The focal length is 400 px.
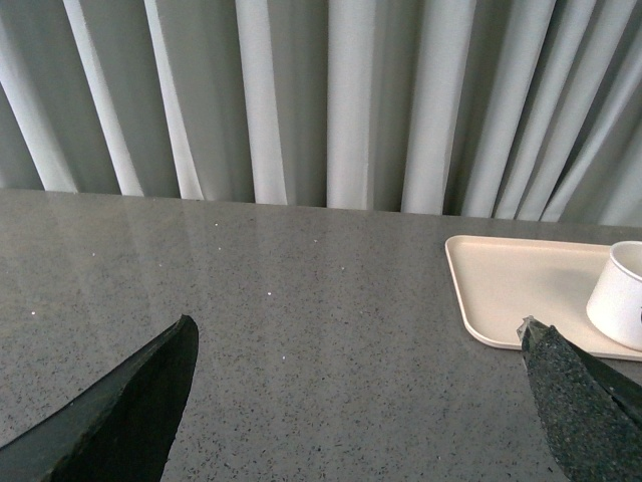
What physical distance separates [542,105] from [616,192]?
22.7 cm

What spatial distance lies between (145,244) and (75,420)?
1.918 ft

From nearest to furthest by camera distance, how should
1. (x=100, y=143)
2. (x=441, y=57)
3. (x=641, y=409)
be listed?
(x=641, y=409), (x=441, y=57), (x=100, y=143)

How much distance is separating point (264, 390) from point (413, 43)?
1.688ft

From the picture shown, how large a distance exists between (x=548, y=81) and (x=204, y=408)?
23.04 inches

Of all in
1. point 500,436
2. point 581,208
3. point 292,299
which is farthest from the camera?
point 581,208

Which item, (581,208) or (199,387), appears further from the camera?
(581,208)

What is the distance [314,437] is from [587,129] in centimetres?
58.6

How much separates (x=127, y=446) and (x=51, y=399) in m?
0.379

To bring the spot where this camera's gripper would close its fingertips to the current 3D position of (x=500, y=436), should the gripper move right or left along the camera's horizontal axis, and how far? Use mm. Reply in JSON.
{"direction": "right", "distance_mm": 144}

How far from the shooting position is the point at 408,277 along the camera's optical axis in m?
0.529

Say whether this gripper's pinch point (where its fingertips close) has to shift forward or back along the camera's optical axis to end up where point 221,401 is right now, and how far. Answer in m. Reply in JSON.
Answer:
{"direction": "forward", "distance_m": 0.262}

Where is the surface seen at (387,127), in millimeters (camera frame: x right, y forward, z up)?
(110, 650, 195)

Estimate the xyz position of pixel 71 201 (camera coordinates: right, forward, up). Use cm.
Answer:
(-46.0, 73.5, 8.5)

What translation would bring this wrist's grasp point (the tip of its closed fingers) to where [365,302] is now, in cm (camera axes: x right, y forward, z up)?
(4.6, 38.4, -4.6)

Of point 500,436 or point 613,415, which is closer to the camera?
point 613,415

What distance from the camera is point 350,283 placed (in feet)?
1.699

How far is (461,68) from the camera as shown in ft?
1.833

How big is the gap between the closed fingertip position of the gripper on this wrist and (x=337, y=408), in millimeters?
285

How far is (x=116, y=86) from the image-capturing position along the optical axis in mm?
625

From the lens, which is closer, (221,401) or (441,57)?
(221,401)

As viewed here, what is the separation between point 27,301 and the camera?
488 millimetres

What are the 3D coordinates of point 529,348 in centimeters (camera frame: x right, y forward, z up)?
(5.1, 9.7, -2.5)

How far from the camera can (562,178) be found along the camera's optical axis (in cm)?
64.3

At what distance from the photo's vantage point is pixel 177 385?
0.088 metres

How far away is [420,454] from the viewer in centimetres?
32.2

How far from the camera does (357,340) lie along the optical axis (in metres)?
0.430
